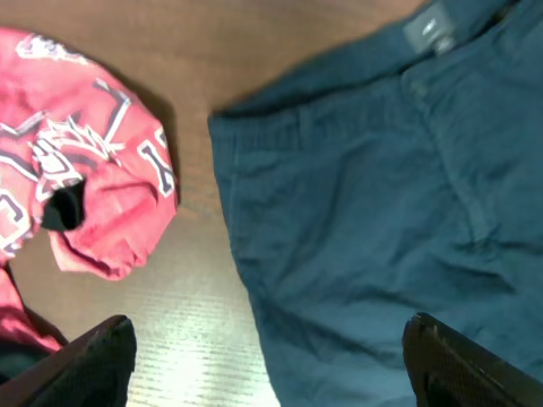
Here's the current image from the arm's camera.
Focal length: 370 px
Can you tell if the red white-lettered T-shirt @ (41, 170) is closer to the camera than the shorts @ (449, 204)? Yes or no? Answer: Yes
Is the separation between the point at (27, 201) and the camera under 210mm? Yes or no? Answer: No
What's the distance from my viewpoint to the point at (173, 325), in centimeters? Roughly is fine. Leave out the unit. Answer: 33
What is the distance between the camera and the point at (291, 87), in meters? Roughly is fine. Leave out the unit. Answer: 0.34
